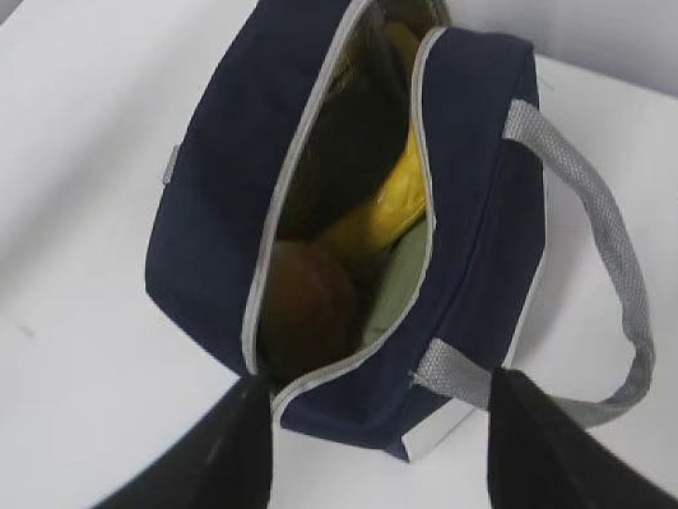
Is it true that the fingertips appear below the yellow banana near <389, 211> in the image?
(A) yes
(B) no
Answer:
A
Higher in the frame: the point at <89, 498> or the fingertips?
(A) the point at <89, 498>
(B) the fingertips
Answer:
B
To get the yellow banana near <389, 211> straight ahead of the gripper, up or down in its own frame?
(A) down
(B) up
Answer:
A
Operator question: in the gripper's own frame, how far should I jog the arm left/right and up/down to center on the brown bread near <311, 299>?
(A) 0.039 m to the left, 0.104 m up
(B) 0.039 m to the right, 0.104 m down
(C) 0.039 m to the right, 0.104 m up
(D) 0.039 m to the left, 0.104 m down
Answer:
D
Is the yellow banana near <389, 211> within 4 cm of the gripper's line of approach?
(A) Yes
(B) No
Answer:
B
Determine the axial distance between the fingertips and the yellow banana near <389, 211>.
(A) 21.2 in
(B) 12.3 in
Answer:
B
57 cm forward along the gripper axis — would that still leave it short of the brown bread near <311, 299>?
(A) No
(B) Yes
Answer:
A
